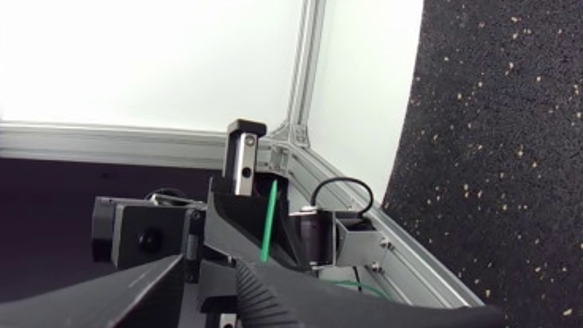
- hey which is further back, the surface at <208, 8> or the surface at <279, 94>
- The surface at <279, 94>.
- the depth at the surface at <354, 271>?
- 60 cm.
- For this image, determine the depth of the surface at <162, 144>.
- 75 cm.
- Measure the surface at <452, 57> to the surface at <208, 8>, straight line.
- 53 cm.
